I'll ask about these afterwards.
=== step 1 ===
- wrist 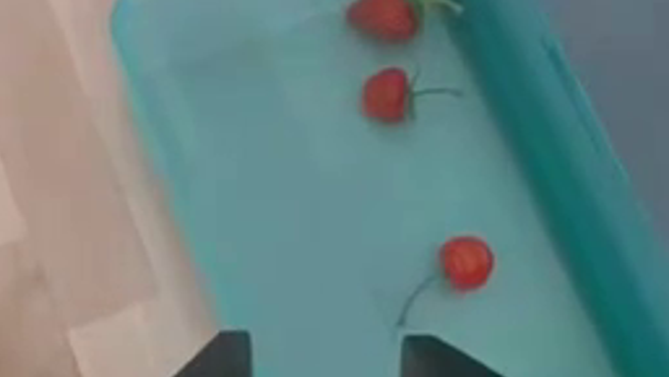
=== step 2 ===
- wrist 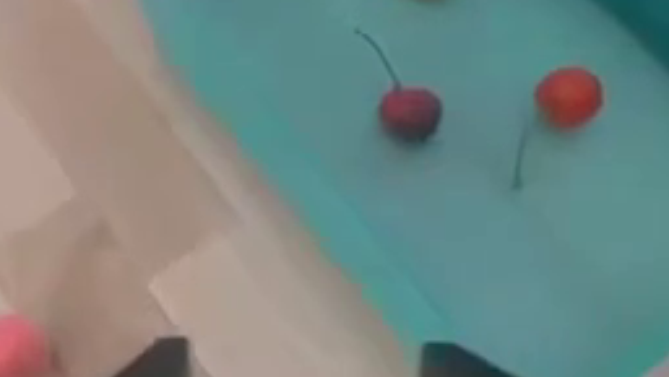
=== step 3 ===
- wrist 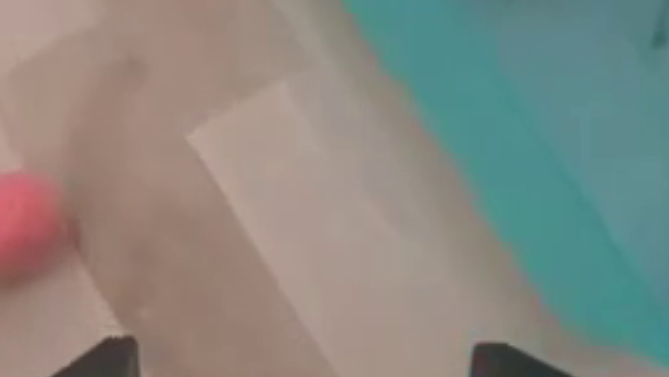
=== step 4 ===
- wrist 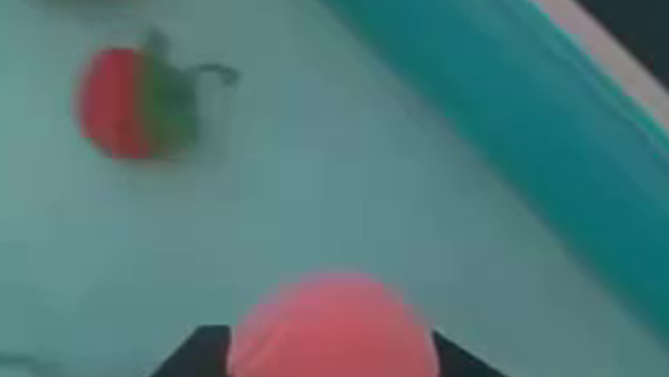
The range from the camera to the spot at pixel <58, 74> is 202 millimetres.
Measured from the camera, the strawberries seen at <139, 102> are 189 millimetres away.
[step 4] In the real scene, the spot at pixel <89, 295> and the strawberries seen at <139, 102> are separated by 47 millimetres, point to point.
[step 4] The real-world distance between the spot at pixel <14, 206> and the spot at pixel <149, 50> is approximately 50 millimetres.
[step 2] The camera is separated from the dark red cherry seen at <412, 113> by 354 millimetres.
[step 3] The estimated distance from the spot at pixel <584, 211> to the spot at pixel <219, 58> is 123 millimetres.
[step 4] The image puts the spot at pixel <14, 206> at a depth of 198 millimetres.
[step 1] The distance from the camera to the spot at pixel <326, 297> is 400 millimetres.
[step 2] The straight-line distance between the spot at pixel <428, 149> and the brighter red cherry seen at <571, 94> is 61 millimetres.
